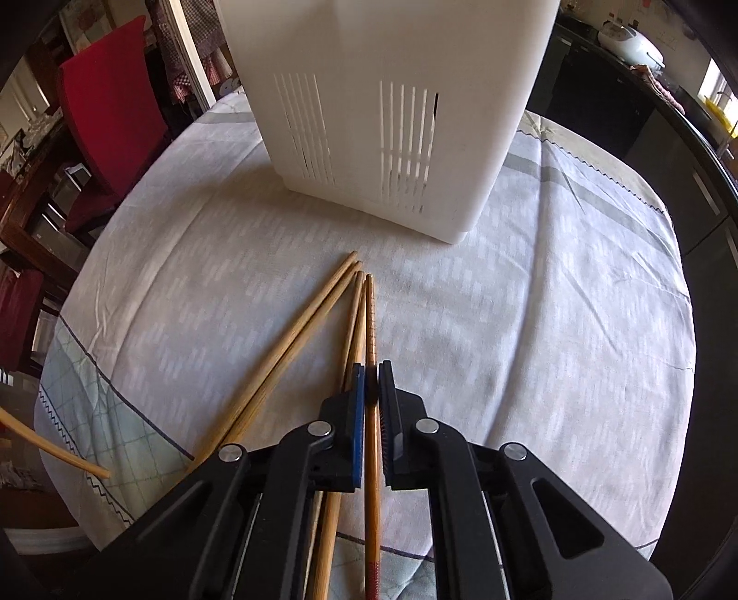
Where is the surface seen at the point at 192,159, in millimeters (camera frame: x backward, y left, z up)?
(-221, 177, 148)

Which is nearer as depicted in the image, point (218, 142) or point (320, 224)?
point (320, 224)

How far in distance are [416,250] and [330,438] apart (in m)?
0.12

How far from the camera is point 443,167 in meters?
0.11

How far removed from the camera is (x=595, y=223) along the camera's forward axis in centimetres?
17.3

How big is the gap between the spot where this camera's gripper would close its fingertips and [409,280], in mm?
62

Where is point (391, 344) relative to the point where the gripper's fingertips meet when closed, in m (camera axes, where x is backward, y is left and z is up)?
(-0.016, -0.012, 0.016)

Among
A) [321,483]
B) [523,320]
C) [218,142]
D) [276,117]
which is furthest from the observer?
[218,142]

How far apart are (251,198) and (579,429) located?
0.882ft

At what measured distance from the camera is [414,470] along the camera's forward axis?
6.7cm

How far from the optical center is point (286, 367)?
0.466 ft

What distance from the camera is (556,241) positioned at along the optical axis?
16.5 cm

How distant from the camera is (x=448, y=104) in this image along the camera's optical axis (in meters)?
0.08

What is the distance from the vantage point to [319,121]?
11.6 cm

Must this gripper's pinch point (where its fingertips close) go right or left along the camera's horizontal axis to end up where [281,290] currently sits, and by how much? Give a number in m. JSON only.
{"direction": "left", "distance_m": 0.050}

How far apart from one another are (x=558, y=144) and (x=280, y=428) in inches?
13.68

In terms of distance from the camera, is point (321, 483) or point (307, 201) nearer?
point (321, 483)

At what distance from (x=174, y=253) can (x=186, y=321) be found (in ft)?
0.20

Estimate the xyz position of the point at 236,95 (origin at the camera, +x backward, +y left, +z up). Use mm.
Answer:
(-273, 173, 279)

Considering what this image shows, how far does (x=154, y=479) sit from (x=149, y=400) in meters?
0.05

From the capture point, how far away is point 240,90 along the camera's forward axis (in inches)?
10.91

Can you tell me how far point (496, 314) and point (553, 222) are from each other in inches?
3.78

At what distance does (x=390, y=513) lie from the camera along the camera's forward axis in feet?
0.37

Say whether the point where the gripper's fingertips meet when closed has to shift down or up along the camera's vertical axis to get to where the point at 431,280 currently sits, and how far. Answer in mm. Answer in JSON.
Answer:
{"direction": "up", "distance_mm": 50}

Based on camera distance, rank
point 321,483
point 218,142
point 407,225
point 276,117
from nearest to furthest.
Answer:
point 321,483 → point 276,117 → point 407,225 → point 218,142

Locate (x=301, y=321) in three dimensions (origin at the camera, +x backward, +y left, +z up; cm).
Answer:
(-14.8, 3.4, -0.9)
